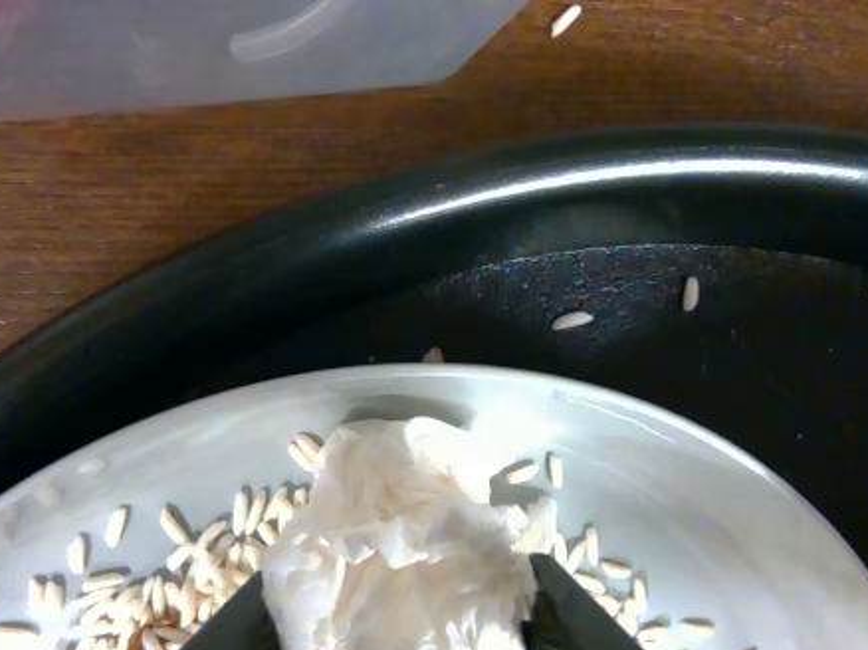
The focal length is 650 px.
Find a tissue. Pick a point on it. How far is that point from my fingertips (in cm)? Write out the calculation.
Where the fingertips would meet: pixel (410, 587), depth ≈ 9.5 cm
Tissue: pixel (383, 494), depth ≈ 8.8 cm
Forward = object depth - fingertip depth = 8.8 - 9.5 = -0.7 cm
Right of the fingertips ≈ -0.4 cm
Down from the fingertips ≈ -1.5 cm
Distance = sqrt(forward^2 + right^2 + down^2) = sqrt((-0.7)^2 + (-0.4)^2 + (-1.5)^2) = 1.7 cm
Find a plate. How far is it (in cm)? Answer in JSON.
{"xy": [712, 526], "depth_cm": 10.9}
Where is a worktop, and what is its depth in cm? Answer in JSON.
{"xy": [78, 218], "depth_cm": 10.2}
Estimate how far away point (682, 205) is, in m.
0.104
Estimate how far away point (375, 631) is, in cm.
7.8
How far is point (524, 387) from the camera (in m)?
0.093
